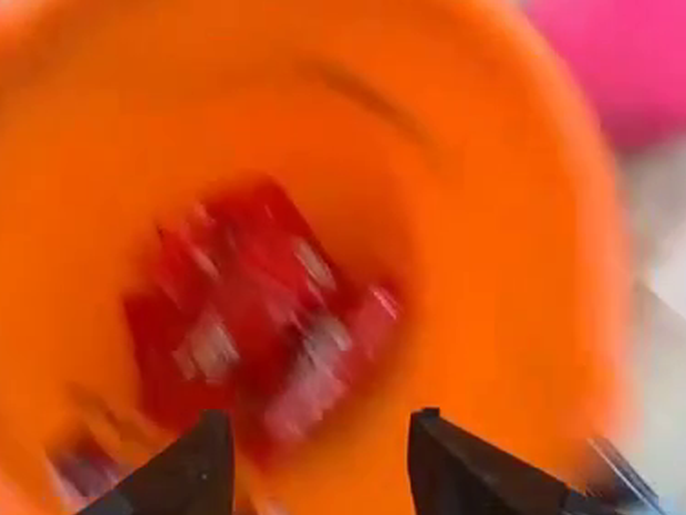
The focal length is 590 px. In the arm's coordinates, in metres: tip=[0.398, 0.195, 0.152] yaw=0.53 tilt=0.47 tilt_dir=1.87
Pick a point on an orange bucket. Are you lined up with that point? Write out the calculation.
Orange bucket: pixel (92, 108)
Where the gripper would land: (270, 420)
Error right in the image ≈ -0.057 m
Error up in the image ≈ 0.093 m
Image right, in the arm's axes = (cos(yaw), sin(yaw)) = (cos(0.53), sin(0.53)) = (0.863, 0.506)
Image up, in the arm's axes = (-sin(yaw), cos(yaw)) = (-0.506, 0.863)
Move = error right · image right + error up · image up = -0.057 · (0.863, 0.506) + 0.093 · (-0.506, 0.863) = (-0.096, 0.051) m
Target = tip + move = (0.398, 0.195) + (-0.096, 0.051) = (0.302, 0.246) m
Distance to move = √((-0.096)² + 0.051²) = 0.109 m
Lined up (within 0.02 m)? 0.109 ≥ 0.02, so no
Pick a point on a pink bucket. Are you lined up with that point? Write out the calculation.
Pink bucket: pixel (679, 63)
Where the gripper would land: (270, 420)
Error right in the image ≈ 0.150 m
Error up in the image ≈ 0.129 m
Image right, in the arm's axes = (cos(yaw), sin(yaw)) = (cos(0.53), sin(0.53)) = (0.863, 0.506)
Image up, in the arm's axes = (-sin(yaw), cos(yaw)) = (-0.506, 0.863)
Move = error right · image right + error up · image up = 0.150 · (0.863, 0.506) + 0.129 · (-0.506, 0.863) = (0.064, 0.187) m
Target = tip + move = (0.398, 0.195) + (0.064, 0.187) = (0.462, 0.382) m
Distance to move = √(0.064² + 0.187²) = 0.198 m
Lined up (within 0.02 m)? 0.198 ≥ 0.02, so no
